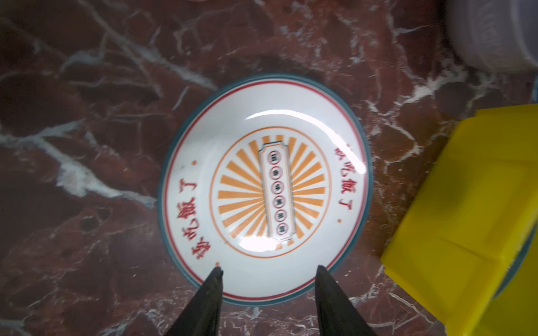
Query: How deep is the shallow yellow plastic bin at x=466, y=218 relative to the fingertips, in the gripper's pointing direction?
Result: about 90mm
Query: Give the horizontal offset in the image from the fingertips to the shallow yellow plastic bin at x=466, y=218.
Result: right by 208mm
